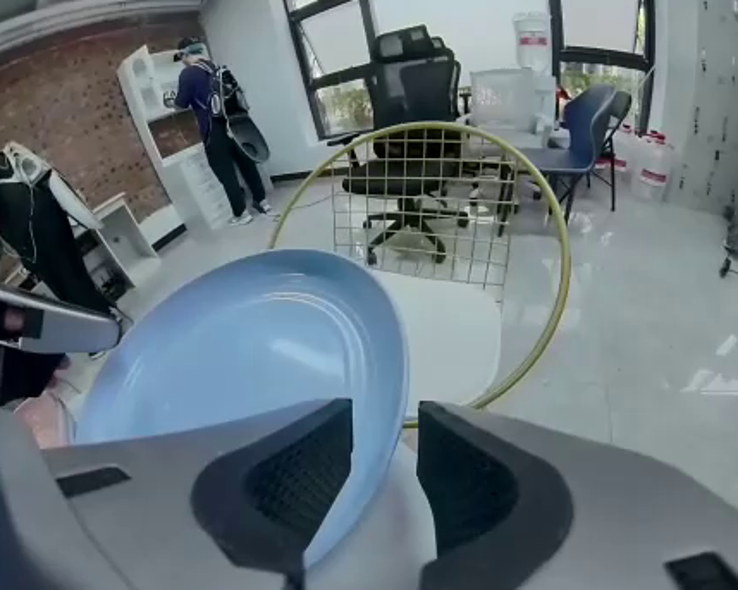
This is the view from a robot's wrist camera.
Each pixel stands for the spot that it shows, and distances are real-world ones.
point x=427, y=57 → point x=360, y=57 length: 65 inches
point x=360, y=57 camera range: 81 inches
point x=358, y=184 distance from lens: 46 inches
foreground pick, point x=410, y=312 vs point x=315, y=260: point x=315, y=260
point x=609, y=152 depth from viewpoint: 42 inches
